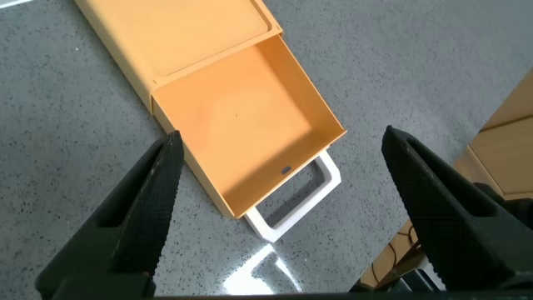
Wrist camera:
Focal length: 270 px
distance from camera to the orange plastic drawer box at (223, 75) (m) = 0.391
